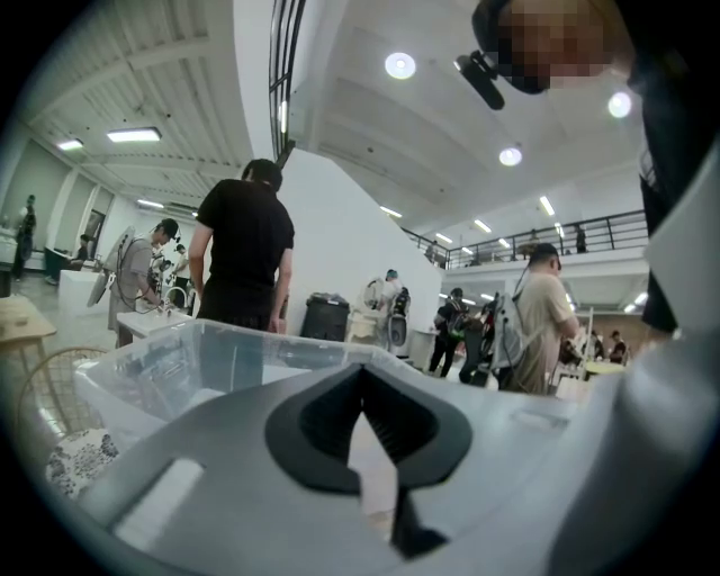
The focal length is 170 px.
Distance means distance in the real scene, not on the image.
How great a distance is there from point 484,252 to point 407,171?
14.011ft

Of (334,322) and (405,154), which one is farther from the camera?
(405,154)

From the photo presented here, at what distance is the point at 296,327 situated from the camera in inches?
103.72

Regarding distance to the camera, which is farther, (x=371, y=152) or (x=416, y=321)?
(x=371, y=152)

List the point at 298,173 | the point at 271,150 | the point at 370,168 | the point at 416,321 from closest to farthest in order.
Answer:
1. the point at 271,150
2. the point at 298,173
3. the point at 416,321
4. the point at 370,168

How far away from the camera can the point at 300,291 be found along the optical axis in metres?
2.715

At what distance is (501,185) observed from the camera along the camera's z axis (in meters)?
4.699

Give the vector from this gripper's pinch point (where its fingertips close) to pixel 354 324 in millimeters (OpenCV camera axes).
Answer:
(-122, 638, 2595)

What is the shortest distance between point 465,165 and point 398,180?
261.6 centimetres

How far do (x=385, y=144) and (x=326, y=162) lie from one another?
317.7 cm

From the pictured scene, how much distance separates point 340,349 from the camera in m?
0.561

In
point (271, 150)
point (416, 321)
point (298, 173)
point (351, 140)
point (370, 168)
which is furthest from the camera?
point (370, 168)

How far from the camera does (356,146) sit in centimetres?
508.5

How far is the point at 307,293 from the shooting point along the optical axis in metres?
2.761

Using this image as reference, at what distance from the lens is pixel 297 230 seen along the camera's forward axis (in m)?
2.748

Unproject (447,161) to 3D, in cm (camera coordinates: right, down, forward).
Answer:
(293.5, -416.7, 476.2)

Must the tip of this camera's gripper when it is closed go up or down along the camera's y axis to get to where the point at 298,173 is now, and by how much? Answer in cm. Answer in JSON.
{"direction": "up", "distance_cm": 211.6}

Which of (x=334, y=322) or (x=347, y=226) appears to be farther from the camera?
(x=347, y=226)

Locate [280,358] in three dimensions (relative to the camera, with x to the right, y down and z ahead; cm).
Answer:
(-25.5, 24.0, 47.8)

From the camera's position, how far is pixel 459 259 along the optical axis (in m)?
6.153

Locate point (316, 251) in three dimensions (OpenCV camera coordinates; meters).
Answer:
(-0.786, -0.535, 2.867)

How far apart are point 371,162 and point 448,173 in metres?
2.893

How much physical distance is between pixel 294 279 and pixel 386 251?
190.9cm

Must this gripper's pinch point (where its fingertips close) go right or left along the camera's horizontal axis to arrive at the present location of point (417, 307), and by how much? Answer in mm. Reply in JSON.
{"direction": "right", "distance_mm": 1274}

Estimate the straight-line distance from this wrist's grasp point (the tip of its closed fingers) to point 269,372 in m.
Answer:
0.510

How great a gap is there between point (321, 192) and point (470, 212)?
6931 millimetres

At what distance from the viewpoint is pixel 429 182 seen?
594.2 cm
